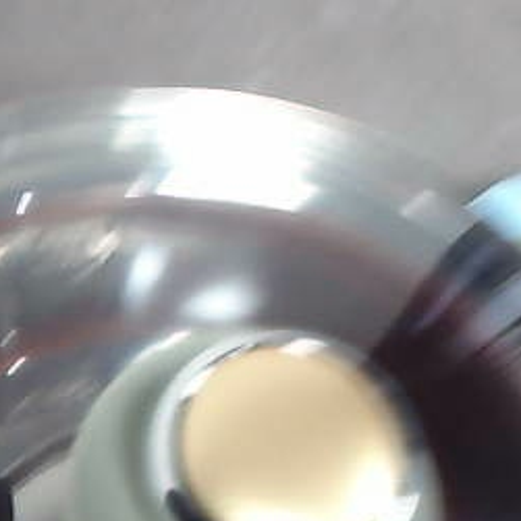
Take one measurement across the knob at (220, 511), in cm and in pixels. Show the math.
Physical size ≈ 7.2 cm
Edge pixels: (65, 511), (441, 511)
Size in pixels = 441 − 65 = 376 px
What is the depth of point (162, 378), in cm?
17.8
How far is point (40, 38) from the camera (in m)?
0.427
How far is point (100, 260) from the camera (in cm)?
27.7
